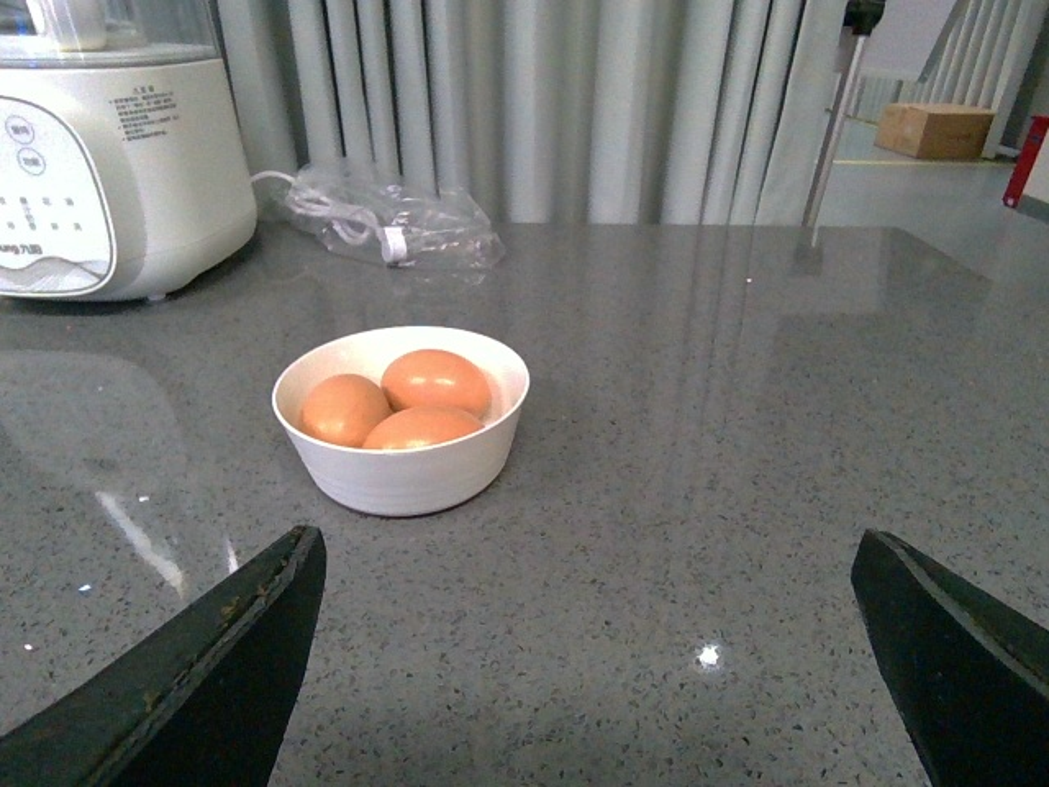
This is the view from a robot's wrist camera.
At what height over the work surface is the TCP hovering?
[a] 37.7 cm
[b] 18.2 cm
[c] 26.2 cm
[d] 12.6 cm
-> [d] 12.6 cm
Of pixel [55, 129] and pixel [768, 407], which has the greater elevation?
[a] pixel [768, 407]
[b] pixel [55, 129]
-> [b] pixel [55, 129]
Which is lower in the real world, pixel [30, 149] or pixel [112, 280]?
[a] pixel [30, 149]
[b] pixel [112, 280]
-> [b] pixel [112, 280]
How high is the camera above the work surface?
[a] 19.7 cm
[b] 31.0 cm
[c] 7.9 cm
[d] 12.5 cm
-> [a] 19.7 cm
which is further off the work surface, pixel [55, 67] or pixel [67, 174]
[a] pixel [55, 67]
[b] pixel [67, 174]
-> [a] pixel [55, 67]
